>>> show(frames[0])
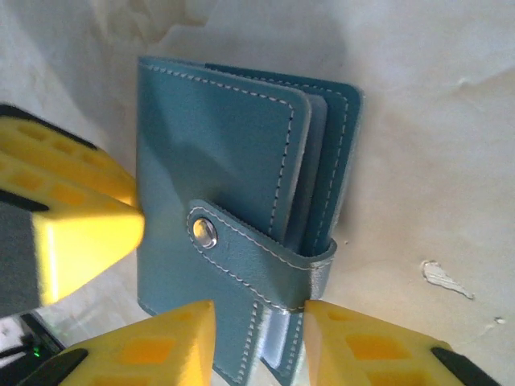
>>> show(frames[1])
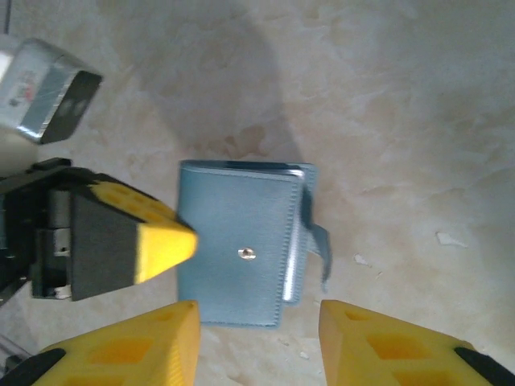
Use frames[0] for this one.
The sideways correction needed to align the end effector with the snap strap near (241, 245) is 0.005 meters left.
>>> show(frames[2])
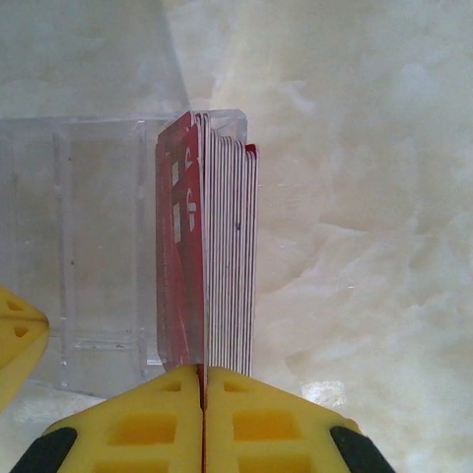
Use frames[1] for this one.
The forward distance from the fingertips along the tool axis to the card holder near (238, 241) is 0.088 meters.
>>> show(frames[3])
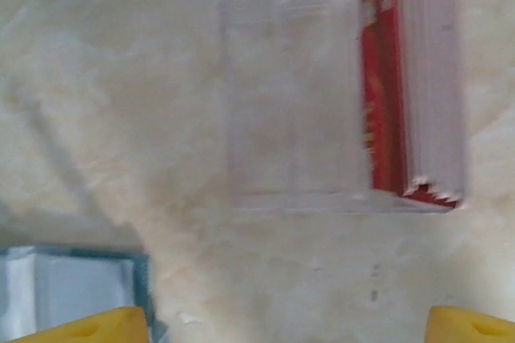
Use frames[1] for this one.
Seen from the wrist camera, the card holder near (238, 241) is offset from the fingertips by 0.012 meters left.
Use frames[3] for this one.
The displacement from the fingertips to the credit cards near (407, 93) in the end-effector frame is 0.044 meters right, 0.020 meters up and 0.091 meters forward.
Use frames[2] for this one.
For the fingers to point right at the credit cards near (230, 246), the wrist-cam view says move up.
